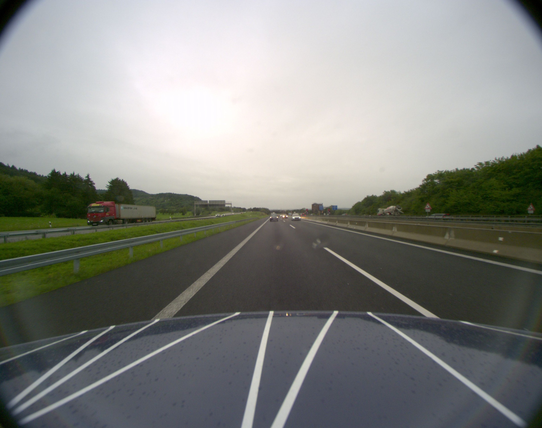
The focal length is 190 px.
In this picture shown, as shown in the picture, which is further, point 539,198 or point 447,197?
point 447,197

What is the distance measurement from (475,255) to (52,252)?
1558 cm

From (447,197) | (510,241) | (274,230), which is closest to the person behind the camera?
(510,241)

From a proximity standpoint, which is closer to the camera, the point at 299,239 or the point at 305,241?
the point at 305,241

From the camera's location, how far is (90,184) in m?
73.4

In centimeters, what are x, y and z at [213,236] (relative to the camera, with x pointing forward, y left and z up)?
(1576, 488, -164)

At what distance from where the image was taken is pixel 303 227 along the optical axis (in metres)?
20.8

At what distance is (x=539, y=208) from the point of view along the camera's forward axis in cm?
3137

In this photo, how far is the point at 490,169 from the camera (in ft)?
139

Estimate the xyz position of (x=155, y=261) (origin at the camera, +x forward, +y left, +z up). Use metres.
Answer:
(7.28, 4.46, -1.74)

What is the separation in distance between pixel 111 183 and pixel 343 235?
315ft

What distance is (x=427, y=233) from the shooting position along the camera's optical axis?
896cm

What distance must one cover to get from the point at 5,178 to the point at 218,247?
9546 centimetres

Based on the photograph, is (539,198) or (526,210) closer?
(526,210)

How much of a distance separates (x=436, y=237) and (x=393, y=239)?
2589 millimetres

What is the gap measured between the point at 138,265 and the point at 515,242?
485 inches

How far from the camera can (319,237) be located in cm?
1296

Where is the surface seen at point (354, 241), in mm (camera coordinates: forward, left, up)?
(10526, -4535, -1416)

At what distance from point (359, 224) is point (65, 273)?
56.3 feet

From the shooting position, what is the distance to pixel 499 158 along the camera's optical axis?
4259cm

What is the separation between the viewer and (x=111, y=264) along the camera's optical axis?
6.72 m

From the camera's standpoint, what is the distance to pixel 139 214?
37.9 m

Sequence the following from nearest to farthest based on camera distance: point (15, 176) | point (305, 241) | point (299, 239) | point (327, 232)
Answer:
point (305, 241) < point (299, 239) < point (327, 232) < point (15, 176)
